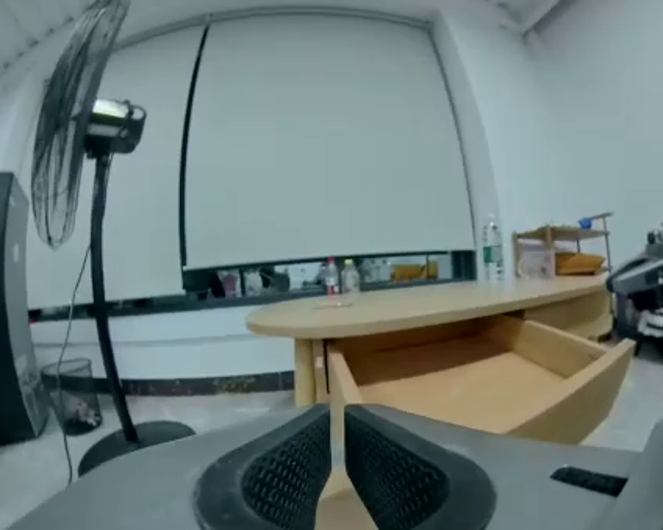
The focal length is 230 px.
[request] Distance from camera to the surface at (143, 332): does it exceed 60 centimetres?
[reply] yes
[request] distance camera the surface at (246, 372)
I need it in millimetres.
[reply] roughly 992 millimetres
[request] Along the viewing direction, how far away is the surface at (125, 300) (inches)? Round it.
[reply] roughly 44 inches
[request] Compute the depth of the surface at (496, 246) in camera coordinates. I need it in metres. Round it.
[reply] roughly 0.68 metres
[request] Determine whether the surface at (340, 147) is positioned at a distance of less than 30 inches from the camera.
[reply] no
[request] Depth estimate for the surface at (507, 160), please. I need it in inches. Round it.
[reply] roughly 49 inches
